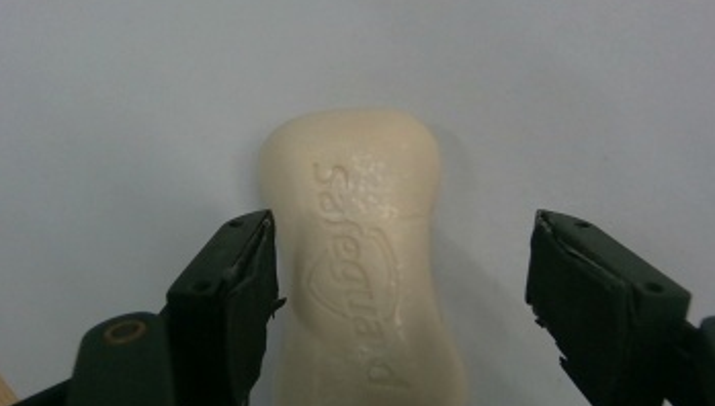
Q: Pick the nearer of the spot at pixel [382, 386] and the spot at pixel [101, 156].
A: The spot at pixel [382, 386].
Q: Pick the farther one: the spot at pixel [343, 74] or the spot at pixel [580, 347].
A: The spot at pixel [343, 74].
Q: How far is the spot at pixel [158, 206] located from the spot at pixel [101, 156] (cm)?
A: 2.6 centimetres.
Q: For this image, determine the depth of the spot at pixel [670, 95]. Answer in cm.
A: 14.8 centimetres.
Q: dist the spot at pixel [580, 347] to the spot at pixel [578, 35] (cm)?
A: 11.7 centimetres.
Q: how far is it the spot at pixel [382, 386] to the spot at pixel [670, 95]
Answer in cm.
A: 13.5 centimetres.
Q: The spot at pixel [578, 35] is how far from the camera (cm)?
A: 15.2 centimetres.
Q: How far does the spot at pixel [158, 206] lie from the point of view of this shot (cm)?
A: 14.5 centimetres.
